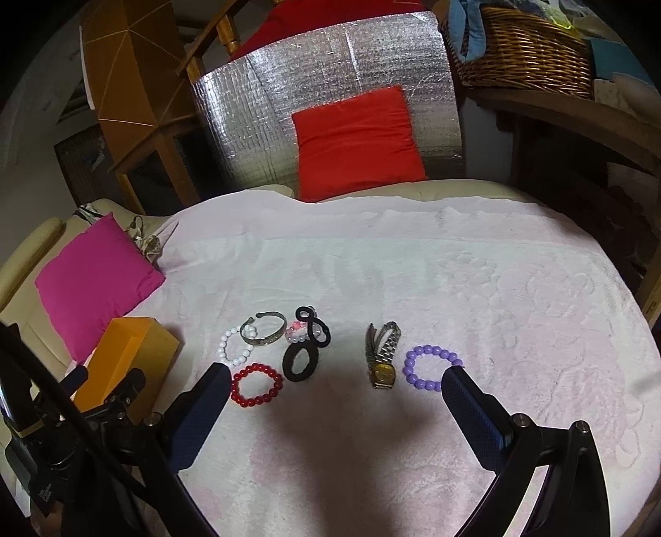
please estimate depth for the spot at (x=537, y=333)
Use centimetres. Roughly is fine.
Approximately 21 cm.

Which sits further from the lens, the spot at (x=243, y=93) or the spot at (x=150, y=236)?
The spot at (x=243, y=93).

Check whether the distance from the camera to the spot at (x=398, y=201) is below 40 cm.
No.

